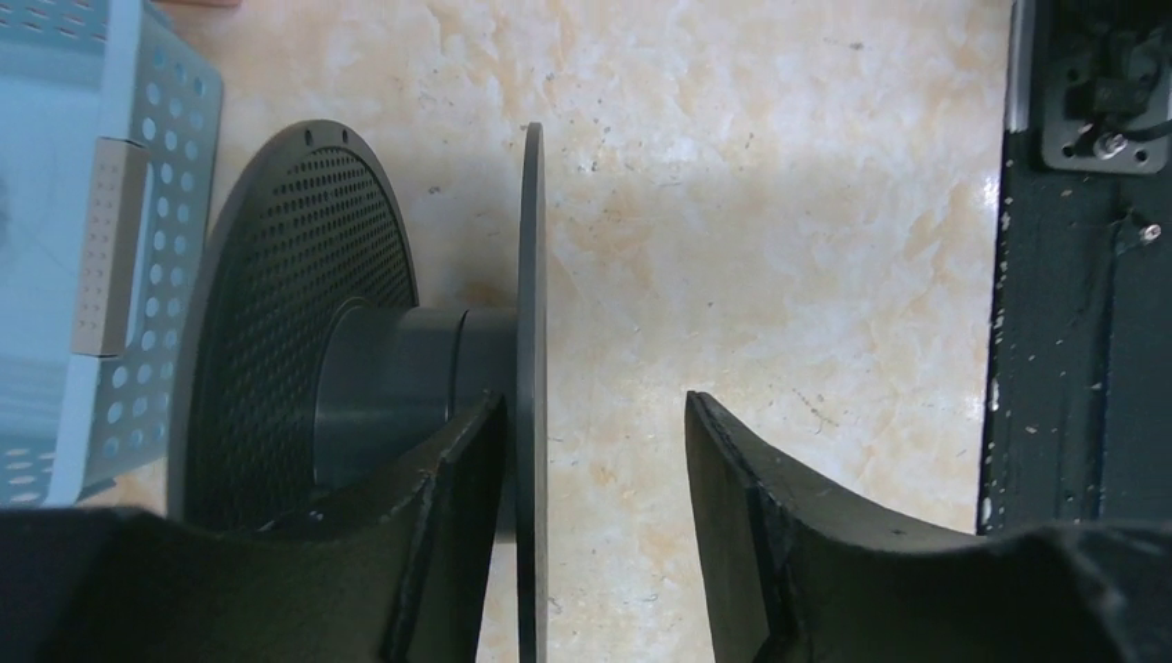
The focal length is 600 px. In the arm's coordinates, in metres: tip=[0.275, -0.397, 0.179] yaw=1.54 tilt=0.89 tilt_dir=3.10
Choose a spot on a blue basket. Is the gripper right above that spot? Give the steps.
Blue basket: at (111, 93)
Going straight down, the gripper lands at: (590, 375)
Error right in the picture ≈ -0.175 m
Error up in the picture ≈ 0.106 m
Picture right, in the arm's axes = (cos(yaw), sin(yaw)) = (cos(1.54), sin(1.54)) = (0.031, 1.000)
Picture up, in the arm's axes = (-sin(yaw), cos(yaw)) = (-1.000, 0.031)
Move = error right × picture right + error up × picture up = -0.175 × (0.031, 1.000) + 0.106 × (-1.000, 0.031) = (-0.111, -0.172) m
Target = tip + move = (0.275, -0.397) + (-0.111, -0.172) = (0.164, -0.569) m
Distance to move = √((-0.111)² + (-0.172)²) = 0.205 m
Lined up (within 0.02 m)? 0.205 ≥ 0.02, so no
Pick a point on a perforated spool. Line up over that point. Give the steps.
Perforated spool: at (307, 247)
Going straight down, the gripper lands at: (590, 375)
Error right in the picture ≈ -0.080 m
Error up in the picture ≈ 0.042 m
Picture right, in the arm's axes = (cos(yaw), sin(yaw)) = (cos(1.54), sin(1.54)) = (0.031, 1.000)
Picture up, in the arm's axes = (-sin(yaw), cos(yaw)) = (-1.000, 0.031)
Move = error right × picture right + error up × picture up = -0.080 × (0.031, 1.000) + 0.042 × (-1.000, 0.031) = (-0.044, -0.079) m
Target = tip + move = (0.275, -0.397) + (-0.044, -0.079) = (0.231, -0.476) m
Distance to move = √((-0.044)² + (-0.079)²) = 0.090 m
Already lined up (within 0.02 m)? 0.090 ≥ 0.02, so no
